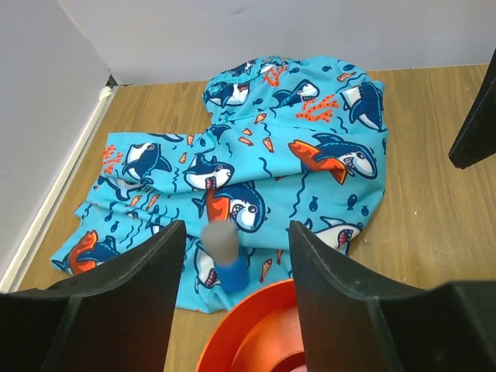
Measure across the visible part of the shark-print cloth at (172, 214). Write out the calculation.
True size ≈ 39.0 cm
Edge pixels: (60, 268), (382, 116)
Size in the image = √((382 − 60)² + (268 − 116)²) = 356 px
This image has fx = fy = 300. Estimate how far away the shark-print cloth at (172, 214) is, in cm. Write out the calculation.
Distance from the camera = focal length × true size ÷ size in the image = 300 × 39.0 ÷ 356 = 32.9 cm
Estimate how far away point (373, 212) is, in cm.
29.2
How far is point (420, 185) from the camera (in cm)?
31.1
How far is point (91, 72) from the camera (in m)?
0.499
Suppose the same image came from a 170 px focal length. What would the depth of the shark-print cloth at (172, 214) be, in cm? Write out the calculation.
Distance from the camera = focal length × true size ÷ size in the image = 170 × 39.0 ÷ 356 = 18.6 cm
